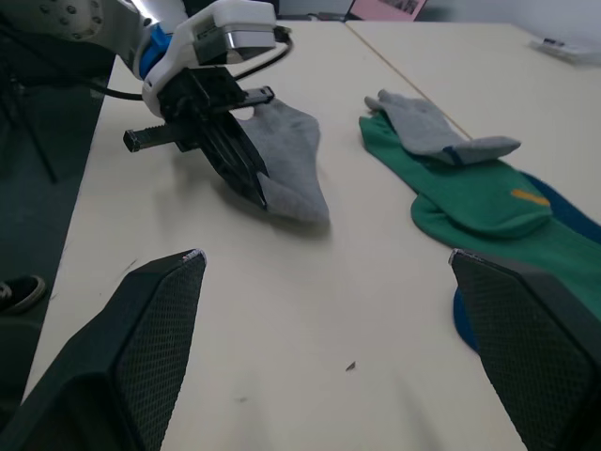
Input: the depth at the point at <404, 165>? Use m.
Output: 0.356
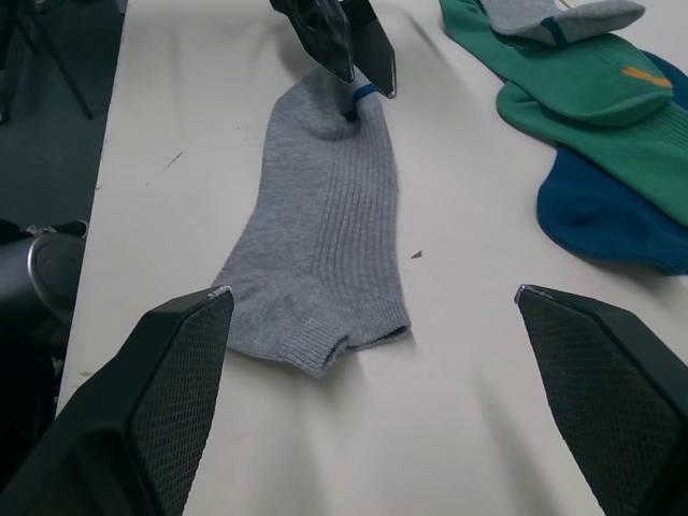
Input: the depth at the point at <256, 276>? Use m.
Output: 0.197
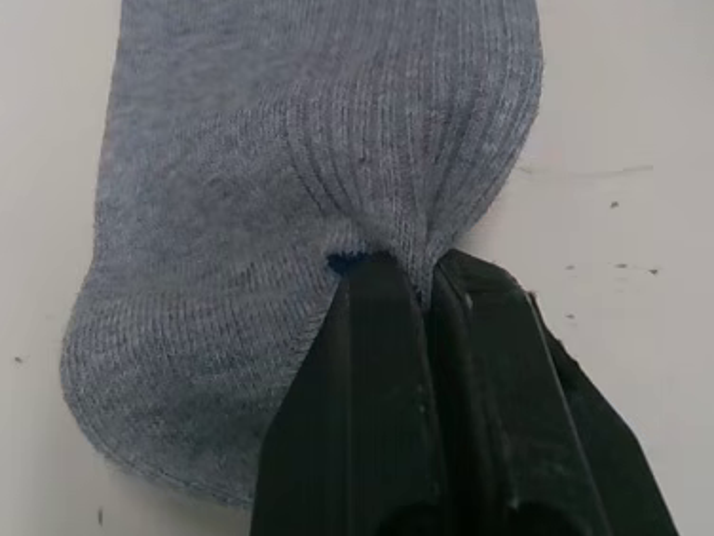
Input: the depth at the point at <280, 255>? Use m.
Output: 0.104
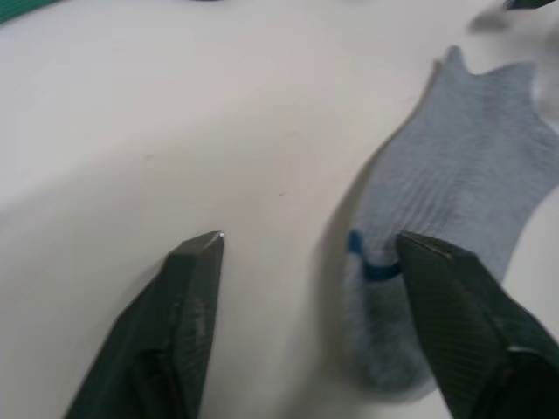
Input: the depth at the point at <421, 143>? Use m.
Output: 0.137
